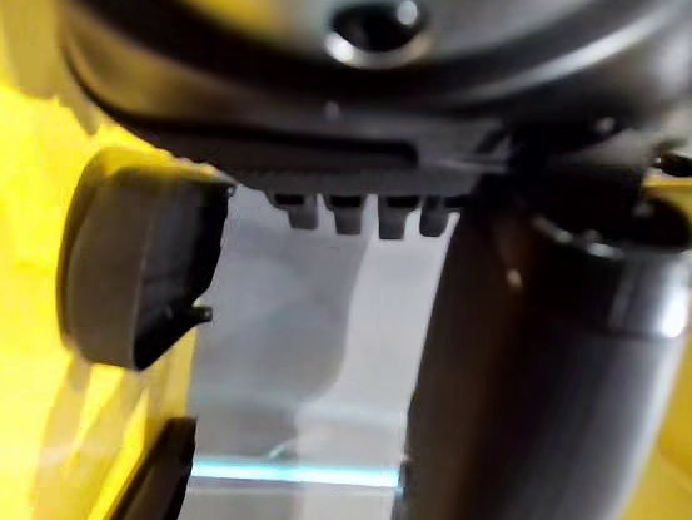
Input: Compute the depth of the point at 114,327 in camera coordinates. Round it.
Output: Looks like 0.22 m.
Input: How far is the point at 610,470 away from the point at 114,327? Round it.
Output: It's about 0.24 m.
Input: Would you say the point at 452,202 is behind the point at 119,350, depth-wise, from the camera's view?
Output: no
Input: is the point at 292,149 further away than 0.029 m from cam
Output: yes
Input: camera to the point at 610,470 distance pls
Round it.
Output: Maybe 0.05 m.
